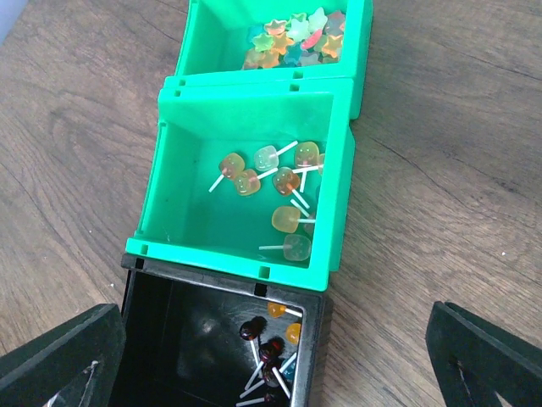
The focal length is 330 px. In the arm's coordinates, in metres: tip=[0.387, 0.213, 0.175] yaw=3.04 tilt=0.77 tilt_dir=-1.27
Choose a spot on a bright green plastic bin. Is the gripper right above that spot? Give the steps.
Bright green plastic bin: at (192, 226)
Where the gripper would land: (352, 304)
Offset right in the picture ≈ -0.138 m
Offset up in the picture ≈ 0.065 m
Picture right, in the arm's axes = (cos(yaw), sin(yaw)) = (cos(3.04), sin(3.04)) = (-0.995, 0.101)
Picture up, in the arm's axes = (-sin(yaw), cos(yaw)) = (-0.101, -0.995)
Move = offset right · picture right + offset up · picture up = -0.138 · (-0.995, 0.101) + 0.065 · (-0.101, -0.995) = (0.131, -0.079) m
New position = tip + move = (0.387, 0.213) + (0.131, -0.079) = (0.518, 0.134) m
Length of the move = √(0.131² + (-0.079)²) = 0.153 m
Lined up (within 0.02 m)? 0.153 ≥ 0.02, so no
